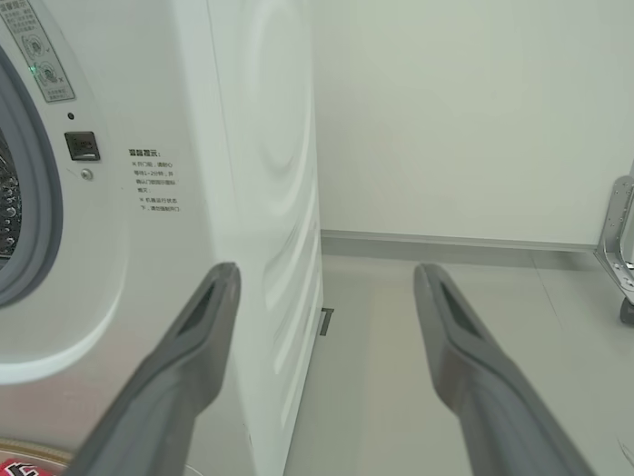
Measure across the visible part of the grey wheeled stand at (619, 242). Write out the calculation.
Actual size ≈ 25.6 cm
Edge pixels: (612, 194), (632, 324)
Size in pixels = √((632 − 612)² + (324 − 194)²) = 132 px
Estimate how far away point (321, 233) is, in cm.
103.0
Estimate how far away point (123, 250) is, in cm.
34.5
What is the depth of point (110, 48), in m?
0.270
